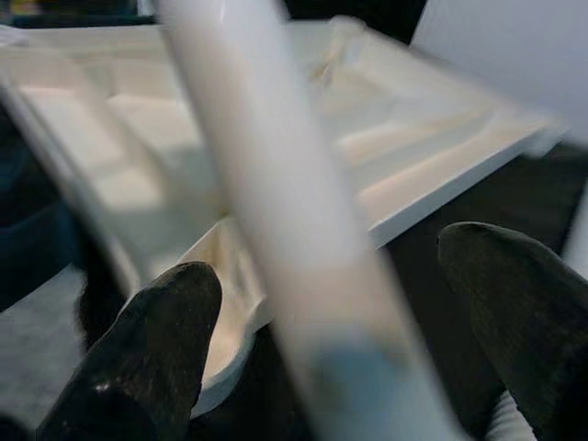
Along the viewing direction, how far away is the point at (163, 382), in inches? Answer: 2.5
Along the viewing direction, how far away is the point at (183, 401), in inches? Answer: 2.6
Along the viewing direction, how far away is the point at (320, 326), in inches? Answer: 3.7
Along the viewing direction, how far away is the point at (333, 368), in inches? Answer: 3.6
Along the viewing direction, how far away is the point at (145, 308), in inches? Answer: 2.8
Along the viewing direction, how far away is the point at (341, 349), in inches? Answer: 3.7
